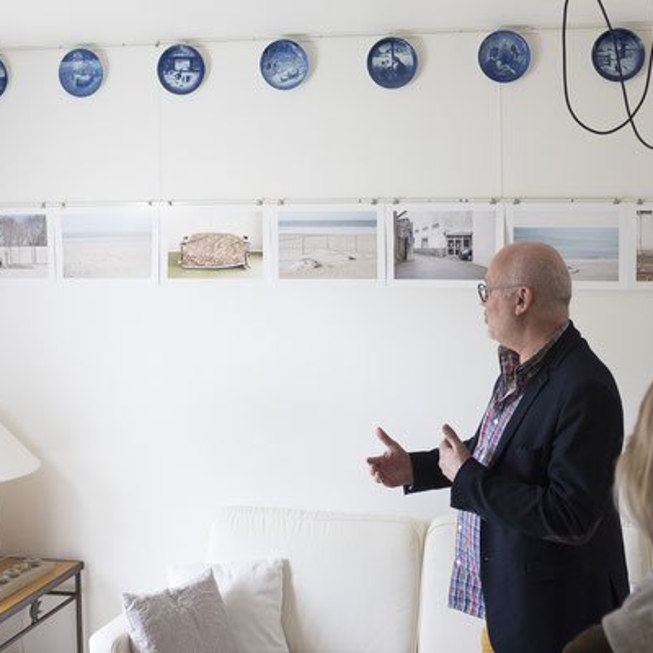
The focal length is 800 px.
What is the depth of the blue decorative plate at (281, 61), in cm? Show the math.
Endpoints: (284, 38), (284, 91)
Actual span ≈ 20.0 cm
Apparent span = 91 − 38 = 53 px
Distance from the camera = focal length × actual span ÷ apparent span = 800 × 20.0 ÷ 53 = 301.9 cm
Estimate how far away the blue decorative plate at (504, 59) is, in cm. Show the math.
Endpoints: (503, 29), (503, 83)
Actual span ≈ 20.2 cm
Apparent span = 83 − 29 = 54 px
Distance from the camera = focal length × actual span ÷ apparent span = 800 × 20.2 ÷ 54 = 299.3 cm
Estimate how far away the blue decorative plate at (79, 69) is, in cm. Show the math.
Endpoints: (81, 47), (81, 98)
Actual span ≈ 20.2 cm
Apparent span = 98 − 47 = 51 px
Distance from the camera = focal length × actual span ÷ apparent span = 800 × 20.2 ÷ 51 = 316.9 cm
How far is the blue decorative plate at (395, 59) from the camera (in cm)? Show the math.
Endpoints: (392, 36), (392, 89)
Actual span ≈ 19.8 cm
Apparent span = 89 − 36 = 53 px
Distance from the camera = focal length × actual span ÷ apparent span = 800 × 19.8 ÷ 53 = 298.9 cm
